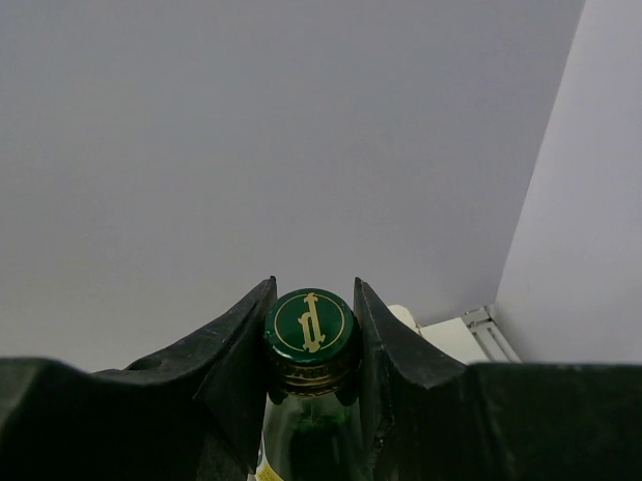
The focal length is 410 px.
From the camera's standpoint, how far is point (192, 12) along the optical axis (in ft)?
1.129

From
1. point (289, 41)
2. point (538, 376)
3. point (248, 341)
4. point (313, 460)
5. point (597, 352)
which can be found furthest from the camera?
point (597, 352)

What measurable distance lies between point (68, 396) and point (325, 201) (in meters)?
0.471

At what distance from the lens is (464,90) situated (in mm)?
455

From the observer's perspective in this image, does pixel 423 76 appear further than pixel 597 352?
No

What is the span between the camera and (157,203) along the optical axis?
451mm

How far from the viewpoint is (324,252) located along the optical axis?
22.07 inches

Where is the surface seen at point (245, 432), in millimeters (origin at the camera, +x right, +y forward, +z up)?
(-20, 105, -50)

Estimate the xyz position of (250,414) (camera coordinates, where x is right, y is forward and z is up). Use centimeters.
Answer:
(-1.9, 11.1, -4.7)

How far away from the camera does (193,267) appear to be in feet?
1.711

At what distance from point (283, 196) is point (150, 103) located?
0.173 m

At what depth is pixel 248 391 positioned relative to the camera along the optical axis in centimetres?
10.9

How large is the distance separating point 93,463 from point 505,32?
1.651 ft

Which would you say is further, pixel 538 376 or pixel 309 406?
pixel 309 406

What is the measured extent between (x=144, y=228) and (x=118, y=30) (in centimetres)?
20.8

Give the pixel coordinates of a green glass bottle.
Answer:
[310,323]

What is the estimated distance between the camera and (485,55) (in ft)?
1.428

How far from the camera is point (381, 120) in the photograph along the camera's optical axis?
17.88 inches
